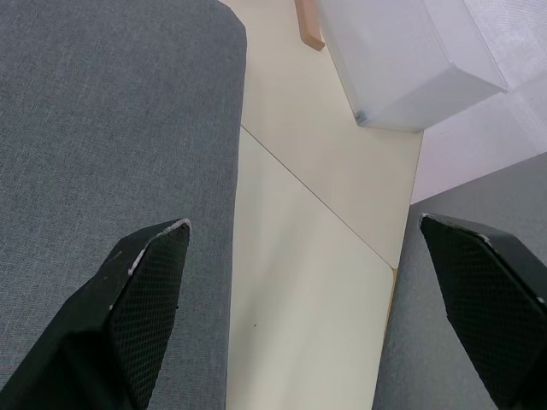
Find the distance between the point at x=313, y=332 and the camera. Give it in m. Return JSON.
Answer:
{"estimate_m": 0.281}
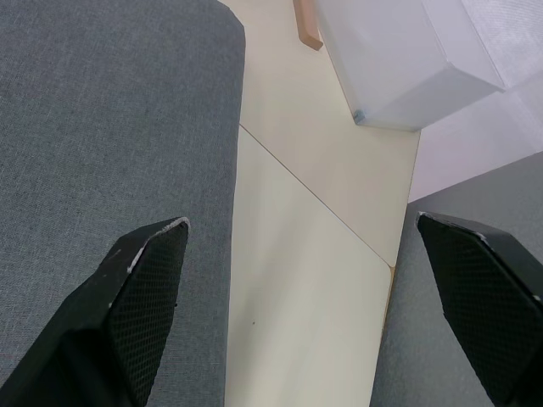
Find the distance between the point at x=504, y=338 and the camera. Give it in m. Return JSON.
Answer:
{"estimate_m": 0.066}
